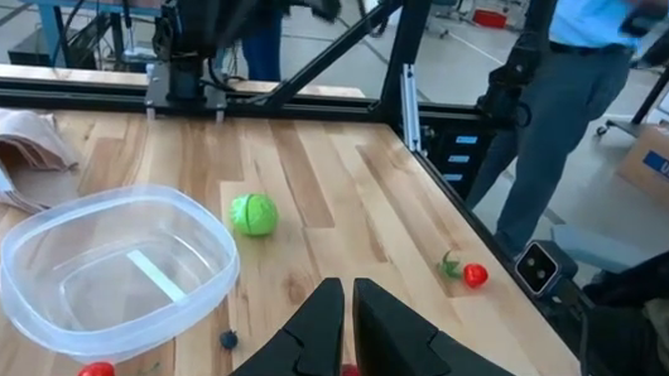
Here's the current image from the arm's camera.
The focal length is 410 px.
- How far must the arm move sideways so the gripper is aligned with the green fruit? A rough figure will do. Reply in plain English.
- From here, 8 cm to the left.
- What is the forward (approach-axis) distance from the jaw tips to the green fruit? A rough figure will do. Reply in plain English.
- I'd say 32 cm.
